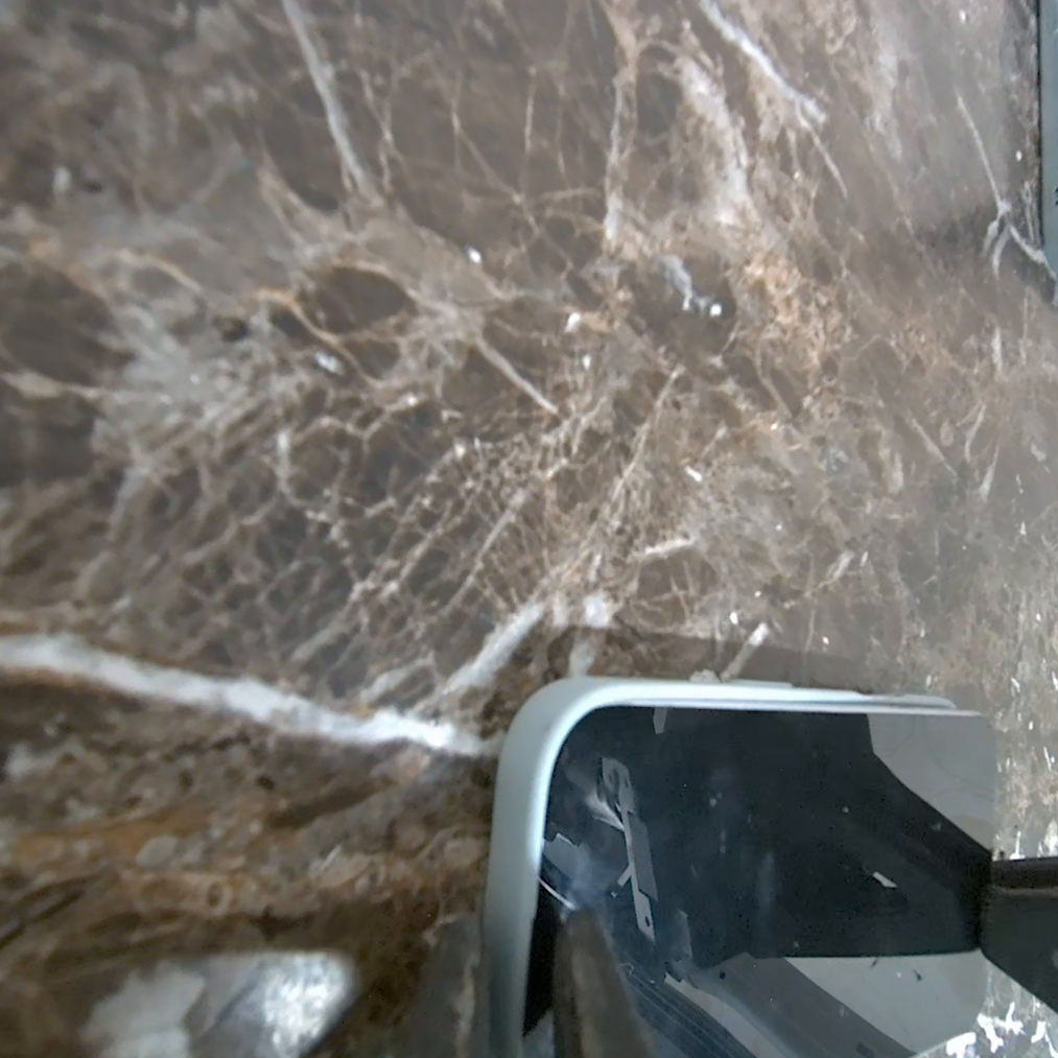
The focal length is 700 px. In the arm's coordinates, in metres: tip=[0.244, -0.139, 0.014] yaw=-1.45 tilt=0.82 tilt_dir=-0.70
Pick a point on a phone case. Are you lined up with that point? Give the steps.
Phone case: at (506, 856)
Going straight down, the gripper lands at: (512, 964)
Error right in the image ≈ 0.000 m
Error up in the image ≈ 0.013 m
Image right, in the arm's axes = (cos(yaw), sin(yaw)) = (cos(-1.45), sin(-1.45)) = (0.121, -0.993)
Image up, in the arm's axes = (-sin(yaw), cos(yaw)) = (0.993, 0.121)
Move = error right × image right + error up × image up = 0.000 × (0.121, -0.993) + 0.013 × (0.993, 0.121) = (0.013, 0.002) m
New position = tip + move = (0.244, -0.139) + (0.013, 0.002) = (0.257, -0.137) m
Distance to move = √(0.013² + 0.002²) = 0.013 m
Lined up (within 0.02 m)? 0.013 < 0.02, so yes
